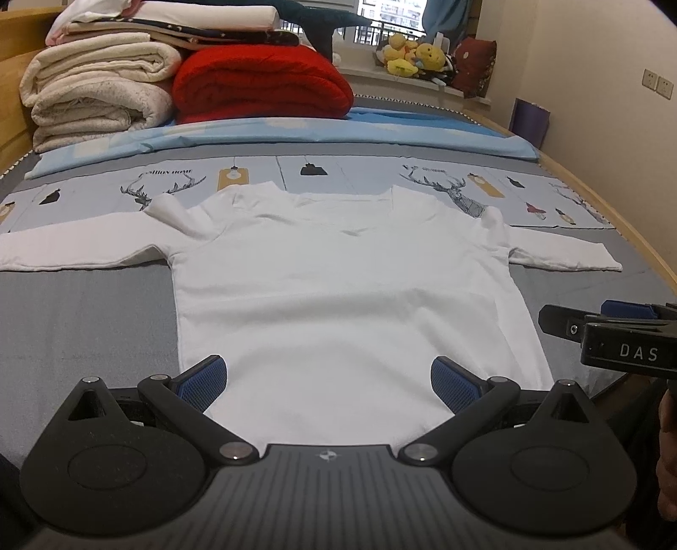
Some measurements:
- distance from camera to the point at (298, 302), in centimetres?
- 34.7 centimeters.
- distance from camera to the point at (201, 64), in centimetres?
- 68.7 centimeters.
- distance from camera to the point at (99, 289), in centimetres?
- 32.9 centimeters.
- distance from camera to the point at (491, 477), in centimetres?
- 4.7 centimeters.
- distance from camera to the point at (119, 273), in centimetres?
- 35.4 centimeters.
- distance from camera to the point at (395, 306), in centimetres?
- 36.1 centimeters.
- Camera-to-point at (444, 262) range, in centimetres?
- 44.6 centimeters.
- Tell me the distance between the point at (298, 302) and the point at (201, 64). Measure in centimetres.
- 81.1 centimeters.
